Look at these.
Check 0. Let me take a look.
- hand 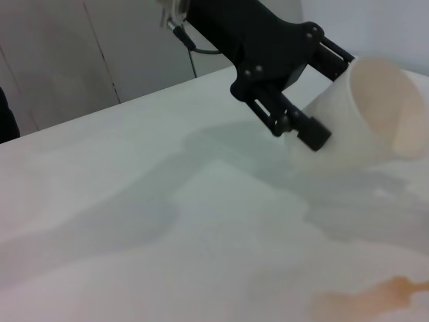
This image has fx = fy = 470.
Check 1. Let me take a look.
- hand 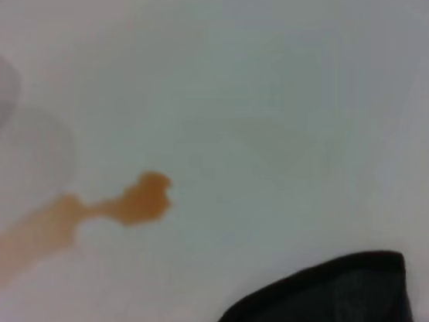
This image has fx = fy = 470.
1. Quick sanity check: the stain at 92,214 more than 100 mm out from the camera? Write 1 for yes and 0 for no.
1
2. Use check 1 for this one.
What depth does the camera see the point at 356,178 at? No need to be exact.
271 mm
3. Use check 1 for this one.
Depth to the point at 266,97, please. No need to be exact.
297 mm
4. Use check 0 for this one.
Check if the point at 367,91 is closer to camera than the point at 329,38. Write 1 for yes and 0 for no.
1
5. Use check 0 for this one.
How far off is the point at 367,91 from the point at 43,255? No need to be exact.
333 mm
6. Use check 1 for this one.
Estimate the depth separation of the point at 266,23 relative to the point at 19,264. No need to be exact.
83 mm
